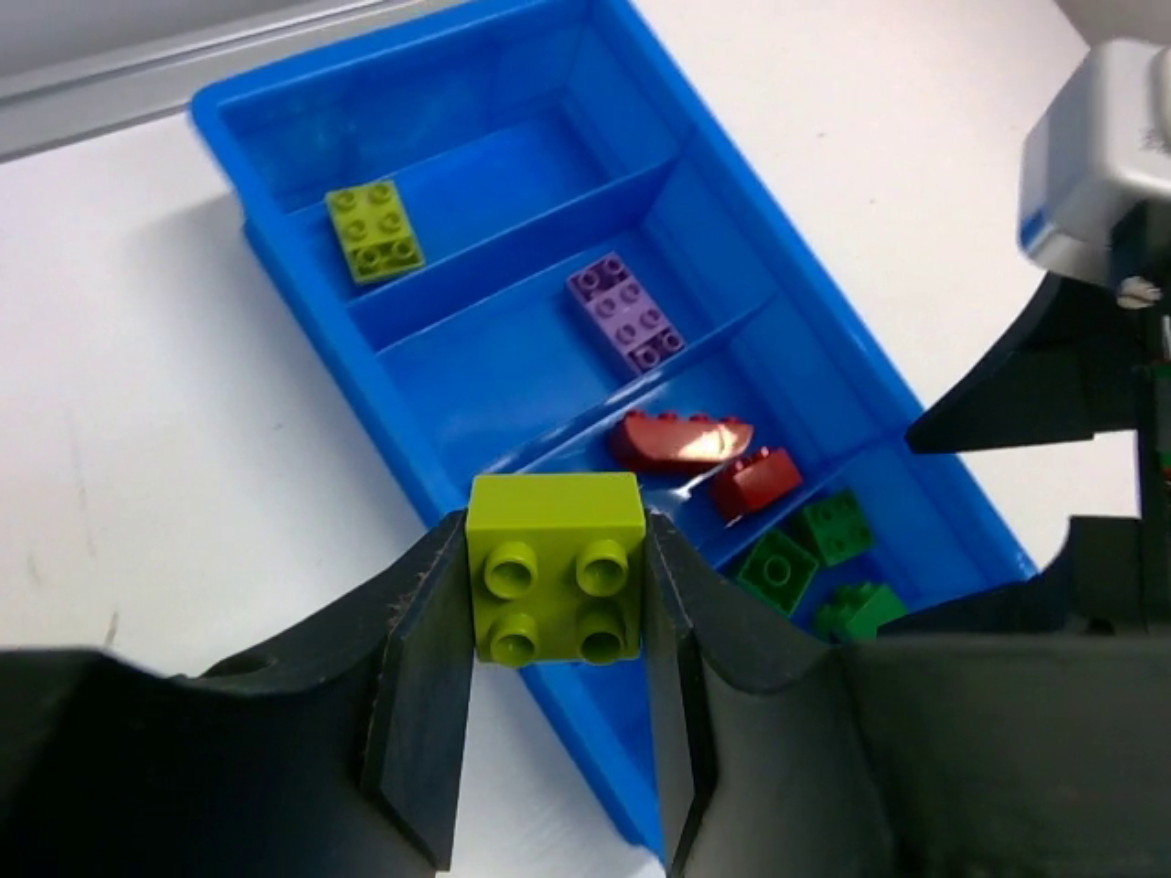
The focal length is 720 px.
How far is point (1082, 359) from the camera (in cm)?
22.5
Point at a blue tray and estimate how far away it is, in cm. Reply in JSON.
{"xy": [542, 141], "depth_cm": 38.8}
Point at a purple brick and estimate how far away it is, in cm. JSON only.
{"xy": [604, 288], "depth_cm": 35.6}
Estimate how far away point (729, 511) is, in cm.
34.2
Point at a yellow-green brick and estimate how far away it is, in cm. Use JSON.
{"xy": [555, 540], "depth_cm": 12.5}
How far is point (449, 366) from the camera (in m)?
0.341
